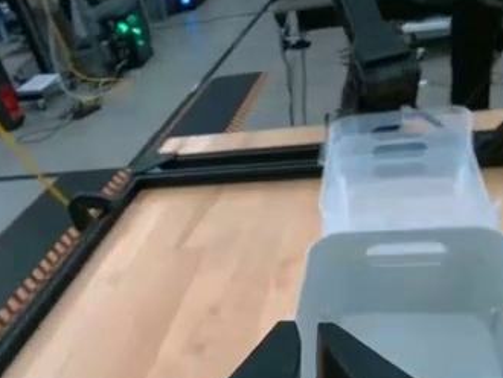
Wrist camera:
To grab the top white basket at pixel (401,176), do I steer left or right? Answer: Right for the top white basket at pixel (401,176).
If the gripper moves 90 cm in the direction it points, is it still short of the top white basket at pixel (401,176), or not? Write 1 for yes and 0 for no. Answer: 0
